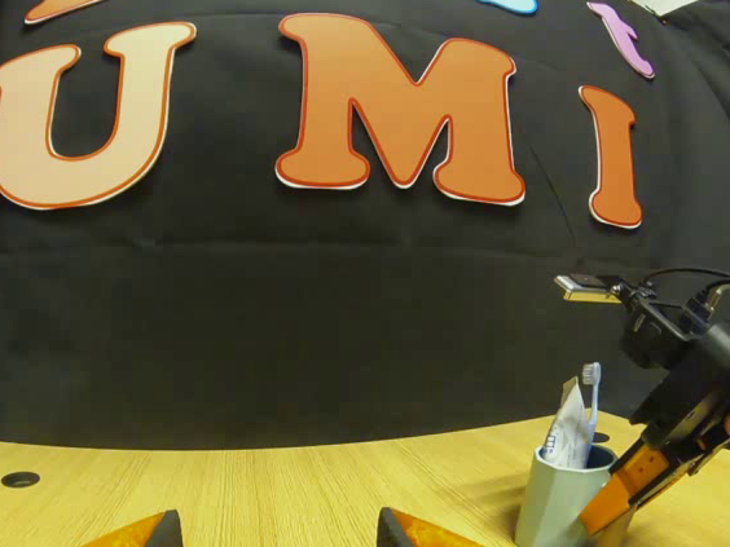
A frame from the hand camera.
Q1. Not the pixel distance, the real one: how far is the spot at (544, 214) from the spot at (188, 477)?
[1] 1379 millimeters [2] 686 millimeters
A1. [2] 686 millimeters

Q2. Measure the straight-line distance from the spot at (97, 291) to the spot at (316, 166).
[1] 169 millimeters [2] 335 millimeters
A2. [2] 335 millimeters

Q3. Please estimate how far the spot at (435, 300) lies from the spot at (185, 335).
[1] 174 millimeters [2] 346 millimeters
A3. [2] 346 millimeters

Q4. Compute the depth difference, the spot at (435, 300) minus the spot at (97, 291).
[1] 137 millimeters [2] 298 millimeters
A4. [1] 137 millimeters

Q5. Given the spot at (188, 477) and the spot at (544, 214), return the one farther from the camera.
[1] the spot at (188, 477) [2] the spot at (544, 214)
A5. [2] the spot at (544, 214)

Q6. Which object lies further away from the lens, the spot at (240, 484) or the spot at (316, 166)?
[1] the spot at (240, 484) [2] the spot at (316, 166)
A6. [2] the spot at (316, 166)

Q7. Distance of the spot at (185, 335) from the lens?
[1] 485 millimeters [2] 970 millimeters
A7. [1] 485 millimeters

